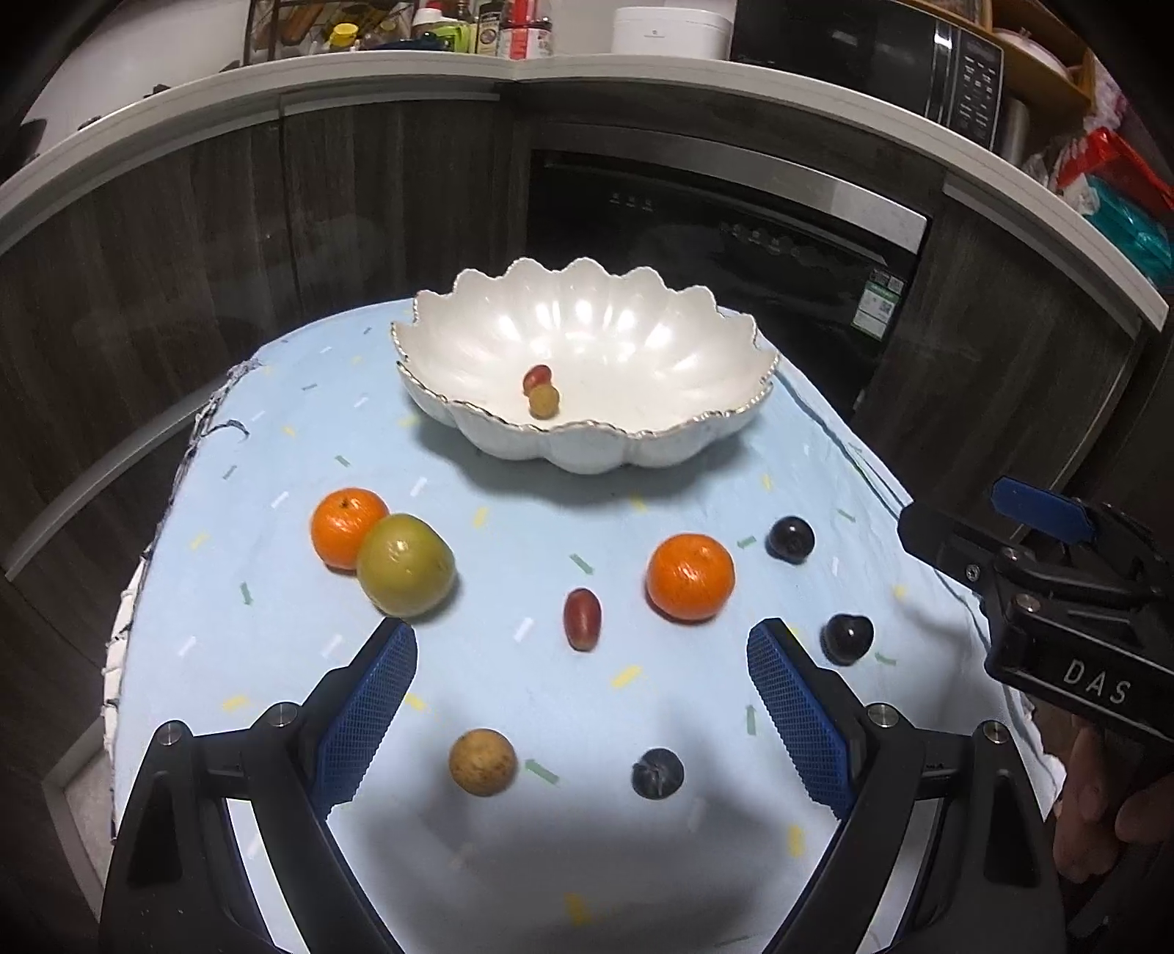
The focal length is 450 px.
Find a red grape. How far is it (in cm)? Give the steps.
Position in the image: (582, 618)
Opposite edges: (582, 588), (582, 652)
Span in the image = 652 - 588 = 64 px
Real span: about 3.1 cm
Distance = focal length * real span / span in the image = 450 * 3.1 / 64 = 21.8 cm
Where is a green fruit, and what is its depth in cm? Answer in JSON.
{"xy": [406, 563], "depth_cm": 18.7}
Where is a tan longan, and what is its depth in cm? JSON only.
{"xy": [481, 762], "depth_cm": 14.6}
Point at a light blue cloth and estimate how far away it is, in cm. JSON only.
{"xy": [513, 500], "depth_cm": 27.2}
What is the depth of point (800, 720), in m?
0.077
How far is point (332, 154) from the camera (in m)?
0.374
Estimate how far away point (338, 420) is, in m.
0.311
